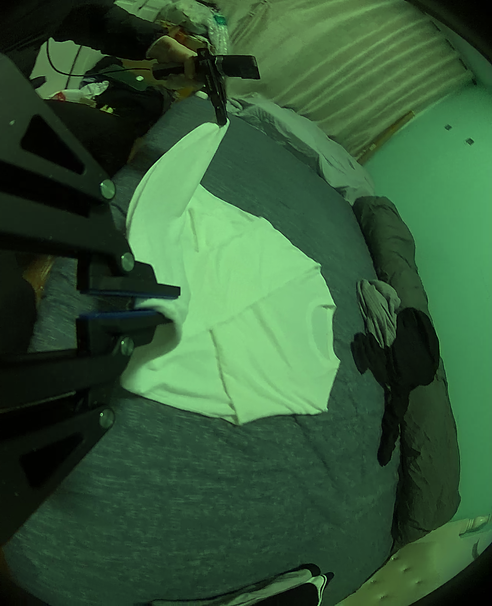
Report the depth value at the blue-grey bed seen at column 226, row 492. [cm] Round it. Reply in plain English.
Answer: Approximately 29 cm.
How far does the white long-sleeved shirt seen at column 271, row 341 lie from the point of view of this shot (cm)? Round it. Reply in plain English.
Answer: Its depth is about 45 cm.
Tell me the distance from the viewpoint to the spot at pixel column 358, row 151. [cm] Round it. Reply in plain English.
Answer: Depth: 154 cm.
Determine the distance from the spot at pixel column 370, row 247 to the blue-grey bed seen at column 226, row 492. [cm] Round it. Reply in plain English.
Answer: The distance is about 121 cm.
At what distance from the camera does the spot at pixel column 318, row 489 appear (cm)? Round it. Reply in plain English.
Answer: Around 37 cm.
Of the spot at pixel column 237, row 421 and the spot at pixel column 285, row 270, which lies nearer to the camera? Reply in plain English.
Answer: The spot at pixel column 237, row 421 is closer.
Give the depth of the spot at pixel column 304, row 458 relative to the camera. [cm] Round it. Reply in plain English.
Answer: Roughly 39 cm from the viewpoint.
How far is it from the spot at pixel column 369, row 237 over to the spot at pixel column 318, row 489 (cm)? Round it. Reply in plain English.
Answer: My estimate is 116 cm.
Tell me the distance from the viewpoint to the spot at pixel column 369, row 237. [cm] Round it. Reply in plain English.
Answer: Somewhere near 105 cm.
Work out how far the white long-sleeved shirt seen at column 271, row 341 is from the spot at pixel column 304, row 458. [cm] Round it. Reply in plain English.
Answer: About 27 cm.
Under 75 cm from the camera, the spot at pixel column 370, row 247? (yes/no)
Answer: no
